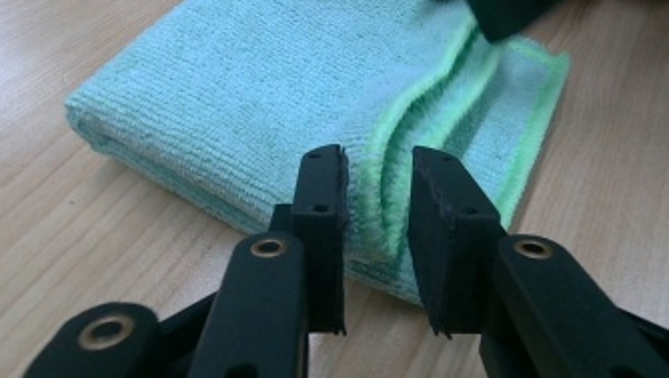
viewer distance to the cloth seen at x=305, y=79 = 136 mm.
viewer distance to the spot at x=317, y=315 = 80 mm.
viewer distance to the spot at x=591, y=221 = 136 mm.
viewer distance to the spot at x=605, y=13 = 198 mm.
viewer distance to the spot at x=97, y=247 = 131 mm.
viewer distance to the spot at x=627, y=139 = 155 mm.
